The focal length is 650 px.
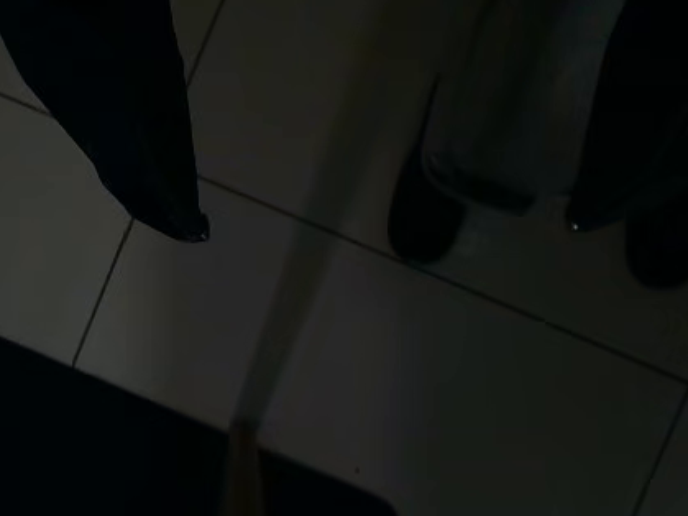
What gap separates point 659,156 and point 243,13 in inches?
23.12

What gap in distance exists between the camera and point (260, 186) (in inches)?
24.27

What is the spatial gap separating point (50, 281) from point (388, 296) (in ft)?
1.065

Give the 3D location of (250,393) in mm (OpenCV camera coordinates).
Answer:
(-89, 129, 612)

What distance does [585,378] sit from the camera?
60.8 cm

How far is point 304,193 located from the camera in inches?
24.20

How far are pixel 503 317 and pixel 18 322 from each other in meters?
0.465

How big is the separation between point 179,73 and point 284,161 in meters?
0.529

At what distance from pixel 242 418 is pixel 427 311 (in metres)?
0.203

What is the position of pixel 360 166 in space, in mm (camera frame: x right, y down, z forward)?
(15, -84, 612)

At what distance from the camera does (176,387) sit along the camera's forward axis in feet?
2.019

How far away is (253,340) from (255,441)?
0.312 ft

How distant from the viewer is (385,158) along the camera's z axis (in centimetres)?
61.1

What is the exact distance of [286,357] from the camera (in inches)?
24.08

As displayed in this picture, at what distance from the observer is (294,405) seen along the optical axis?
61.0 cm

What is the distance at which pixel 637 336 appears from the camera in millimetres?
608

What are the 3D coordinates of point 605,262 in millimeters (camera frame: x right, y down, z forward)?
(243, 4, 609)

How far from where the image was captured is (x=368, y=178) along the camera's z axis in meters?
0.612
